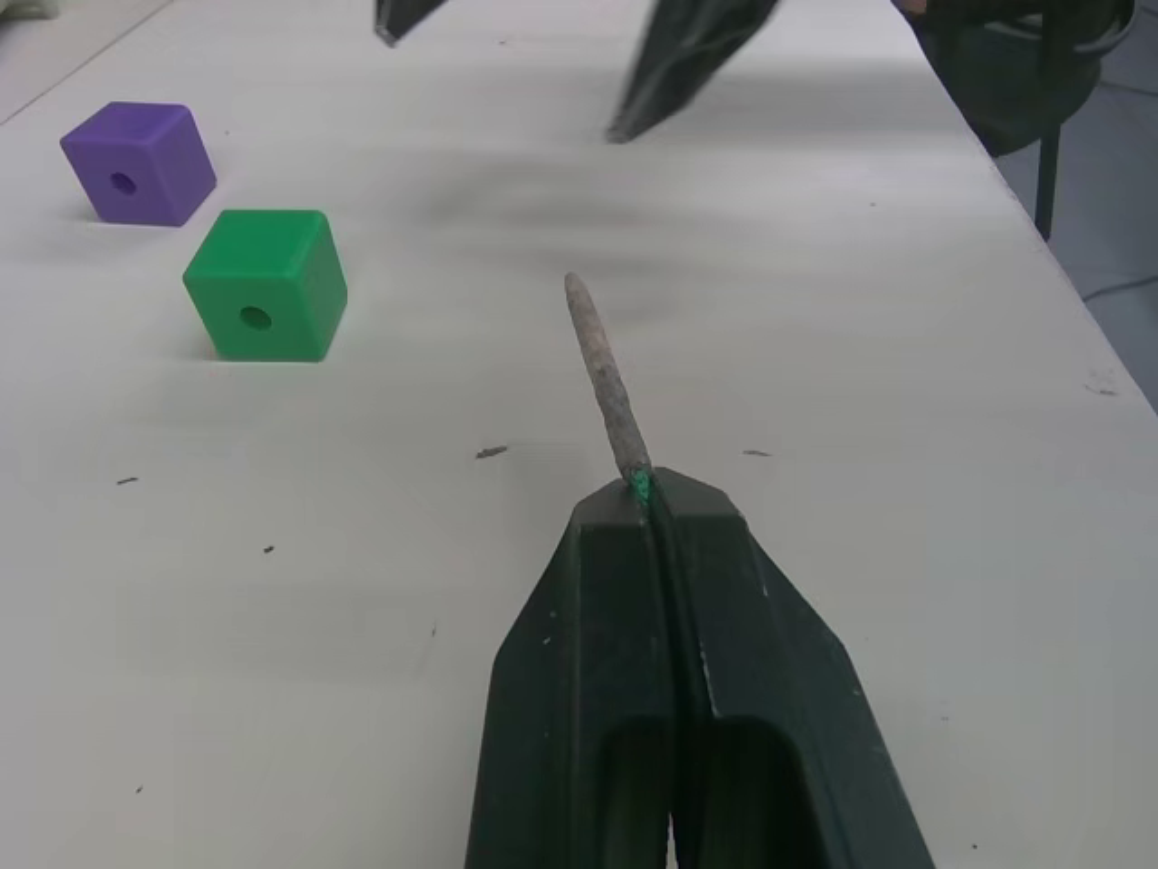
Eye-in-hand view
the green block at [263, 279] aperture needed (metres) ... 0.040
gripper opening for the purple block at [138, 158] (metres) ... 0.038
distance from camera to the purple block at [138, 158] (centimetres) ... 21.4
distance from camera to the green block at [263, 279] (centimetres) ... 17.0
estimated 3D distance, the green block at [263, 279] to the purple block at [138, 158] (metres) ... 0.087
